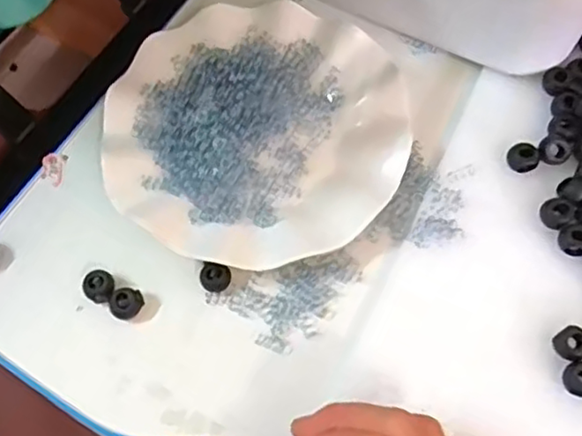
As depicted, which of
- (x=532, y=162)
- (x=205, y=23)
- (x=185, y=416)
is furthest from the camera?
(x=205, y=23)

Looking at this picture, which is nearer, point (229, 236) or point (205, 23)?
point (229, 236)

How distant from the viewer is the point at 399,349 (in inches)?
14.04

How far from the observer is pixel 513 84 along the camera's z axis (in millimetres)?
424

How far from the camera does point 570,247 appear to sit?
1.218 feet

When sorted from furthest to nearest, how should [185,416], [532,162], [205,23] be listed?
[205,23] > [532,162] > [185,416]

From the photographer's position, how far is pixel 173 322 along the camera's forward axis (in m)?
0.367

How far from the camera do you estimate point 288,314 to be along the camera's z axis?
36.7 cm

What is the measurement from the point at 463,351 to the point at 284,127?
17.0 centimetres

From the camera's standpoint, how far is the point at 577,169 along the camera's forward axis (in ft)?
1.264

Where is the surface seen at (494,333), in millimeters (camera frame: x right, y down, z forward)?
(108, 62, 355)

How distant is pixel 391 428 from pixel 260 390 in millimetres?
92

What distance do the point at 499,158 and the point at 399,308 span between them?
0.373ft

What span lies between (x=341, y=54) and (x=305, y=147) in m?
0.068

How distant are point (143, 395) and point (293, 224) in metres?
0.128

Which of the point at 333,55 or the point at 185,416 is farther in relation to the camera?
the point at 333,55

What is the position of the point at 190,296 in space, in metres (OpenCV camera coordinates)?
(-0.058, 0.045, 0.371)

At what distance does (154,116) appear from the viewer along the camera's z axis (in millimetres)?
402

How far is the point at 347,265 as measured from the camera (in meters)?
0.378

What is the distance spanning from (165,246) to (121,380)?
0.257 feet

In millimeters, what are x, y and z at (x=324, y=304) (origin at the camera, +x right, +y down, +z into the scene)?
(18, 49, 370)

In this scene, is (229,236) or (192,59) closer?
(229,236)

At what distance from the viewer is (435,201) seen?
38.5 cm
